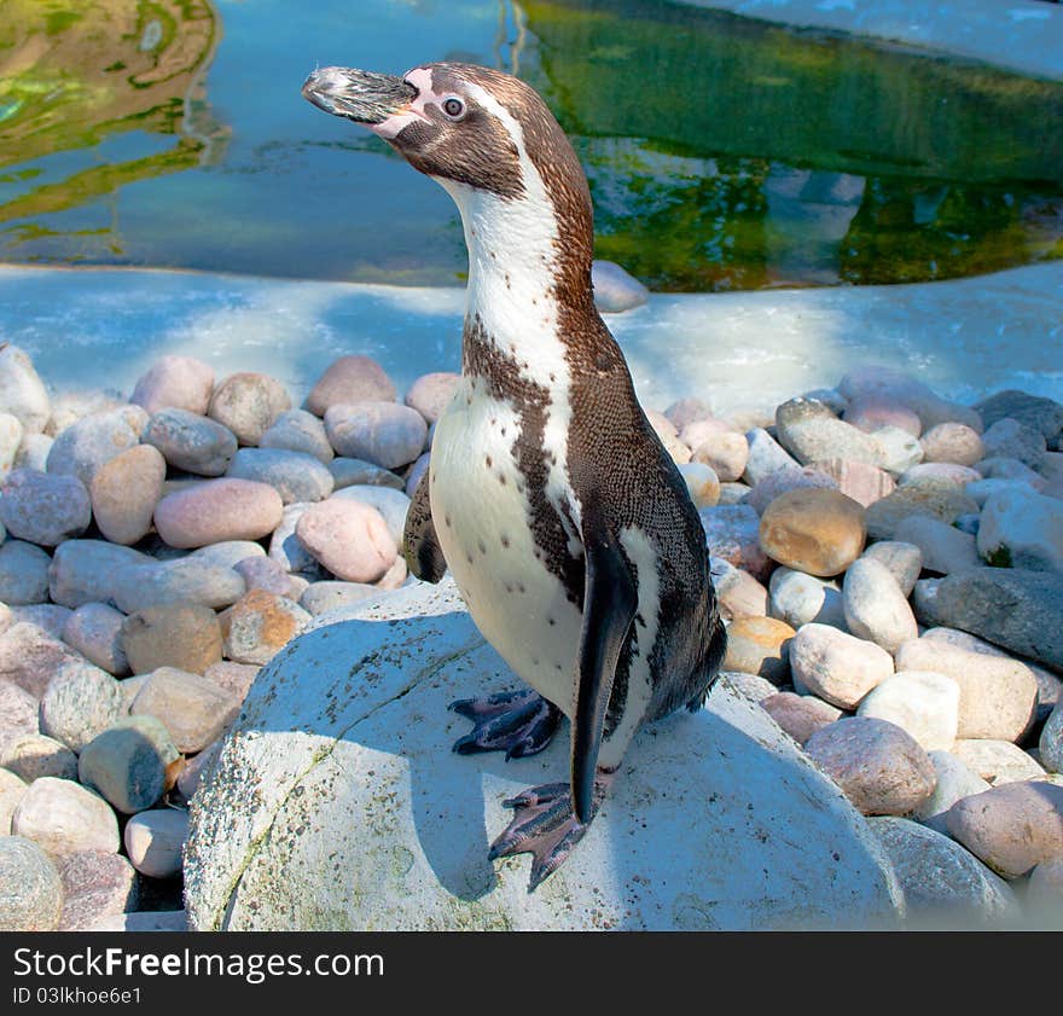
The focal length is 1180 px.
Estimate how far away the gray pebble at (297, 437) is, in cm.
360.4
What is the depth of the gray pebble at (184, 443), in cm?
343.9
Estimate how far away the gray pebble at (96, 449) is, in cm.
345.5
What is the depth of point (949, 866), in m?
2.131
